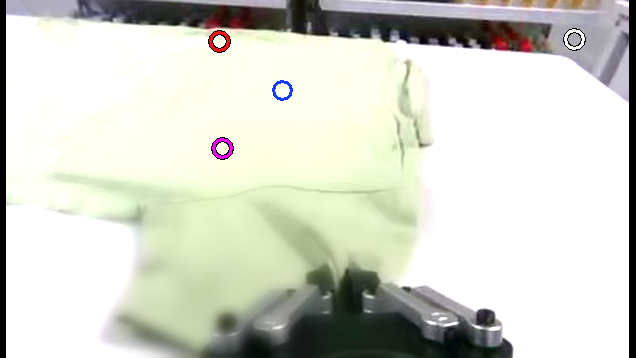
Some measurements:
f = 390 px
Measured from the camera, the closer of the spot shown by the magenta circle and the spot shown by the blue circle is the spot shown by the magenta circle.
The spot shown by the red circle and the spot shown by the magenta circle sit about 29 cm from each other.
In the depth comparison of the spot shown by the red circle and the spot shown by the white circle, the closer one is the spot shown by the red circle.
